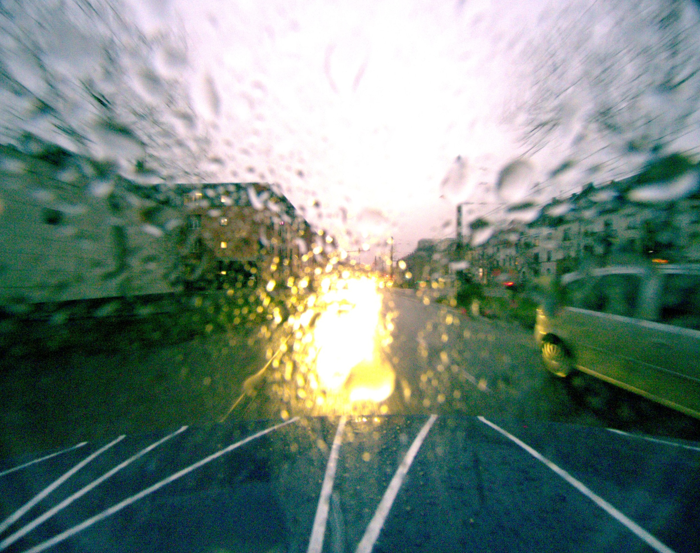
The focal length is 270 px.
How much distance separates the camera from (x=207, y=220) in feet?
117

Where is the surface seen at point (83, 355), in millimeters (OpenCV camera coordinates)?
(-5146, 1524, 4990)

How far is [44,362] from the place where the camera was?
463 cm

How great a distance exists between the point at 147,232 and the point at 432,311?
16.2m

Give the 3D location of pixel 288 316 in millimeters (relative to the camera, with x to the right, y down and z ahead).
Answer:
(-2631, 1687, 11161)

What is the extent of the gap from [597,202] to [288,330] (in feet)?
184

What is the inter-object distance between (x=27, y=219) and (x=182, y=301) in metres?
6.37

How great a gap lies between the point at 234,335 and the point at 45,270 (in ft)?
29.6

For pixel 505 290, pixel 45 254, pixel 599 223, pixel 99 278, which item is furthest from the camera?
pixel 599 223

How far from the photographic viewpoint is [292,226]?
4885 cm

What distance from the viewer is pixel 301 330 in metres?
8.60

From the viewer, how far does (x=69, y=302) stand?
35.2ft

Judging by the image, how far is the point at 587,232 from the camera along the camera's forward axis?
149ft

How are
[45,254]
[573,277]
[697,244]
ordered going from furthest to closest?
[573,277], [697,244], [45,254]

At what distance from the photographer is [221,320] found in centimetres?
864

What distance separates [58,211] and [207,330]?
30.5 feet

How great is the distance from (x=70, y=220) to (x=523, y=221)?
81041 mm

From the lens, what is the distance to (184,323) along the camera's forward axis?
26.8 ft

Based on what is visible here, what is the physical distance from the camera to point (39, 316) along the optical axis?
9469mm

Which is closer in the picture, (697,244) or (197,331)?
(197,331)

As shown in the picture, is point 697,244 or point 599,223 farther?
point 599,223

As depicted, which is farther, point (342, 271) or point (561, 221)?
point (561, 221)

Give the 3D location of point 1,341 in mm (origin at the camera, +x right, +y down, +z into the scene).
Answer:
(-8147, 1519, 6002)
